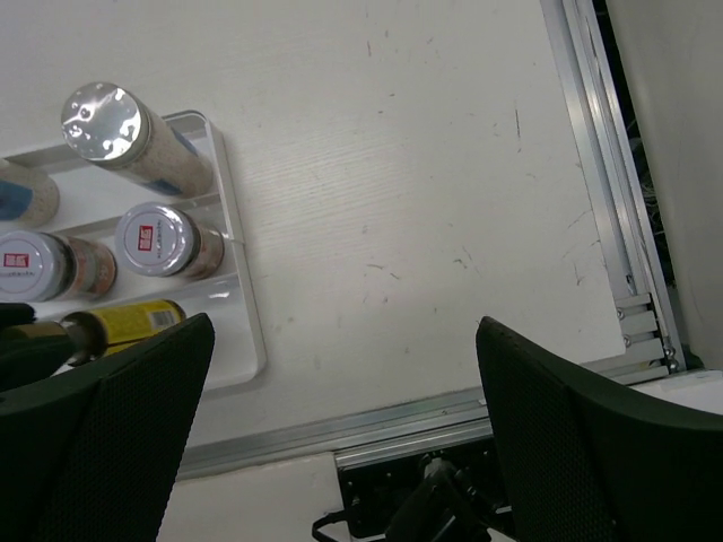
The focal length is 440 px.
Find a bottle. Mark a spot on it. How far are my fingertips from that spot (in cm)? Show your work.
Where the fingertips would meet: pixel (343, 326), depth ≈ 14.9 cm
Bottle: pixel (114, 132), depth ≈ 30.8 cm
Ahead = object depth - fingertip depth = 30.8 - 14.9 = 15.9 cm
Right of the fingertips ≈ -16.7 cm
Down from the fingertips ≈ -11.9 cm
Total distance = √(ahead² + right² + down²) = √(15.9² + (-16.7)² + (-11.9)²) = 25.9 cm
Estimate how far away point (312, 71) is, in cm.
46.4
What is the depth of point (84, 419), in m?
0.082
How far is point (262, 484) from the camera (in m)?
0.445
